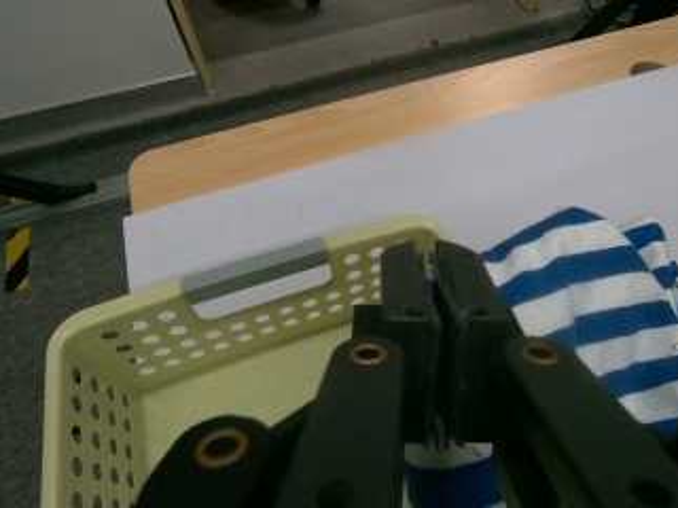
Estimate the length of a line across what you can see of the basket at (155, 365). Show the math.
True span ≈ 21.3 cm
Opposite edges: (45, 443), (433, 221)
Span in pixels = √((433 − 45)² + (443 − 221)²) = 447 px
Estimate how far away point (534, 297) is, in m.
0.121
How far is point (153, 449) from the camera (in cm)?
27.0
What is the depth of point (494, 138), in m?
0.415
